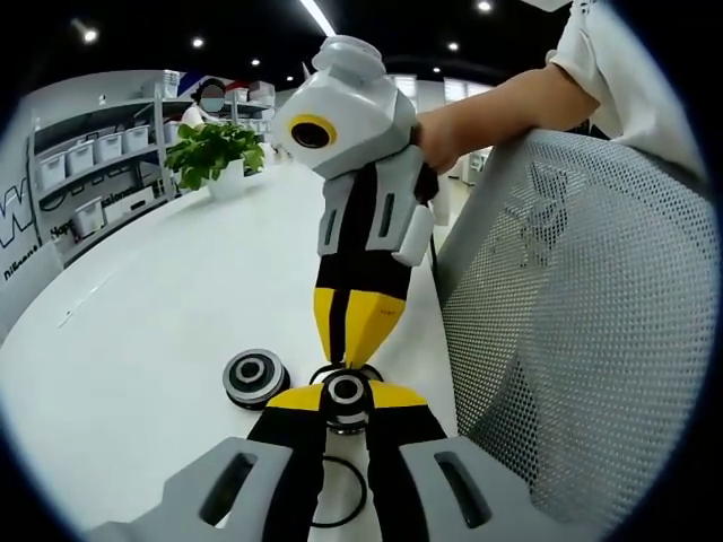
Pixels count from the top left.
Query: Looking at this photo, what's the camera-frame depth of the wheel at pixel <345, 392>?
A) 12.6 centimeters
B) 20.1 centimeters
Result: A)
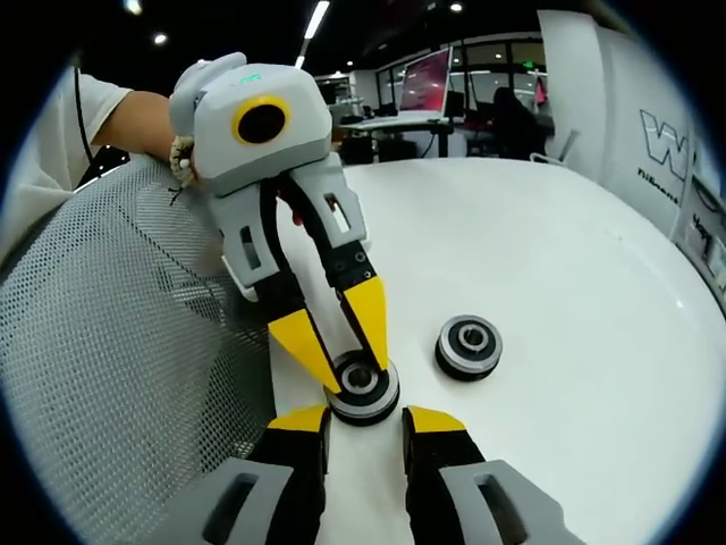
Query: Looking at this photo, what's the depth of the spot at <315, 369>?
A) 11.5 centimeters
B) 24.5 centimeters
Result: A)
